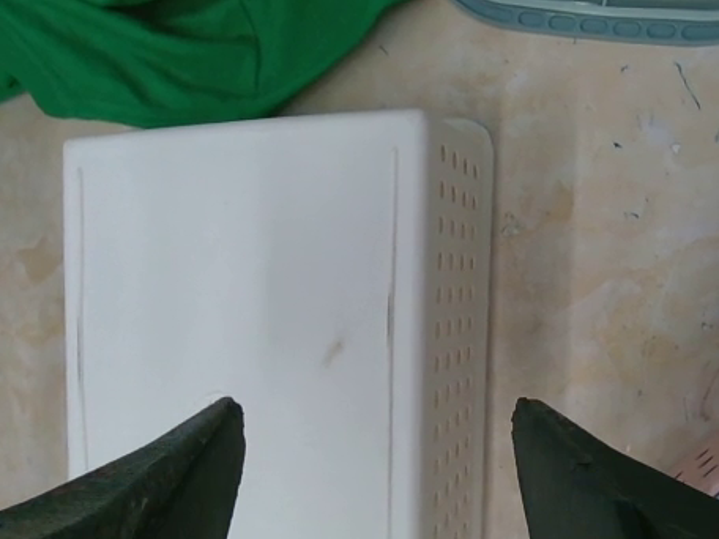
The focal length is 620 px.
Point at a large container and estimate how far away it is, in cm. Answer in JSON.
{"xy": [290, 267], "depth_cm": 26.1}
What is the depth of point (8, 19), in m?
0.356
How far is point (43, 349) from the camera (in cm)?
42.6
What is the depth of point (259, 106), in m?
0.333
